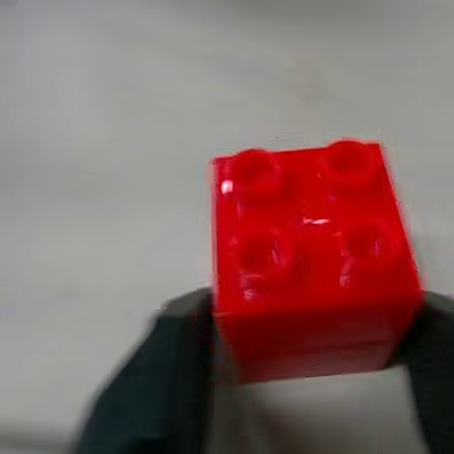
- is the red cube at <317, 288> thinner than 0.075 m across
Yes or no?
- yes
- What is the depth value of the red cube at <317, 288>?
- 0.074 m
